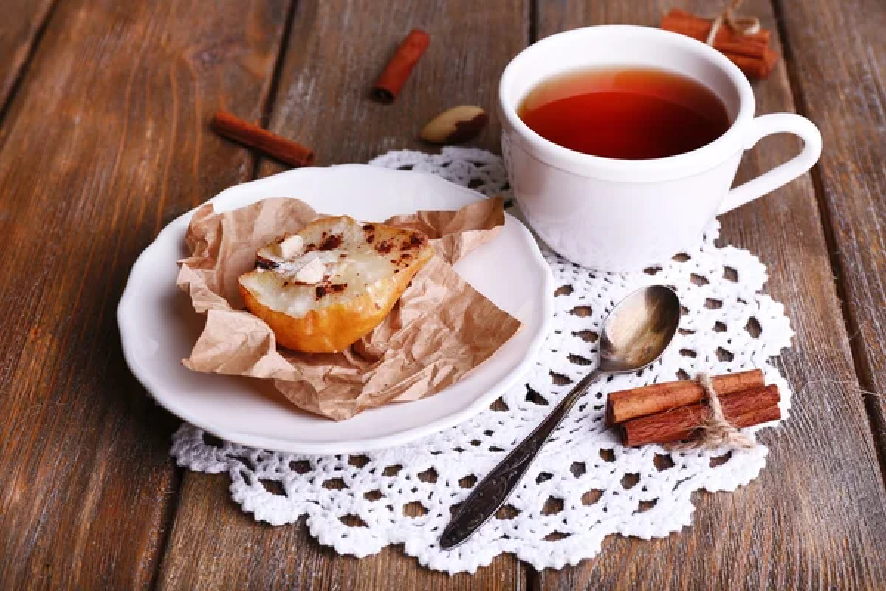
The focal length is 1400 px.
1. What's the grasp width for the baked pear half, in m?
That'd be about 0.050 m.
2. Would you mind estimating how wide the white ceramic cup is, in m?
Approximately 0.102 m.
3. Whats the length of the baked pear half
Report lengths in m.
Somewhere around 0.077 m.
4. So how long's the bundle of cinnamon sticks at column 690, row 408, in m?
About 0.069 m.
